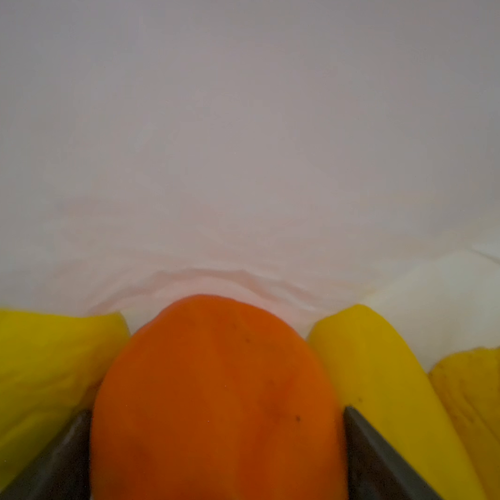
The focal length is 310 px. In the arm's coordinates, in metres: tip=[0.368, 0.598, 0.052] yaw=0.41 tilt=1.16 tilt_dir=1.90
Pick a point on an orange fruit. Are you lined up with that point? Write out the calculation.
Orange fruit: at (217, 425)
Going straight down, the gripper lands at: (212, 426)
Gap right in the picture ≈ -0.003 m
Gap up in the picture ≈ -0.004 m
Picture right, in the arm's axes = (cos(yaw), sin(yaw)) = (cos(0.41), sin(0.41)) = (0.917, 0.399)
Picture up, in the arm's axes = (-sin(yaw), cos(yaw)) = (-0.399, 0.917)
Move = gap right × picture right + gap up × picture up = -0.003 × (0.917, 0.399) + (-0.004) × (-0.399, 0.917) = (-0.001, -0.005) m
Target = tip + move = (0.368, 0.598) + (-0.001, -0.005) = (0.367, 0.593) m
Distance to move = √((-0.001)² + (-0.005)²) = 0.005 m
Lined up (within 0.02 m)? 0.005 < 0.02, so yes
